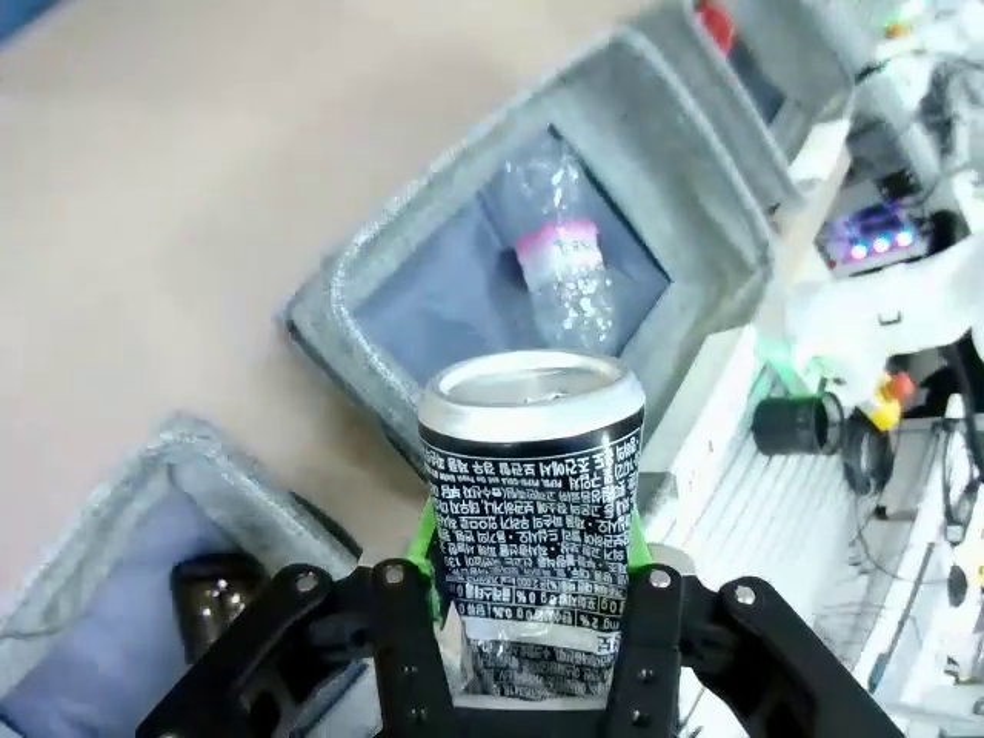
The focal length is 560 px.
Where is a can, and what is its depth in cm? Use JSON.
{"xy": [531, 434], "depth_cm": 10.5}
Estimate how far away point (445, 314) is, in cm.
35.7
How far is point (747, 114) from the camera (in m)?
0.385
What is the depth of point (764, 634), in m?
0.088
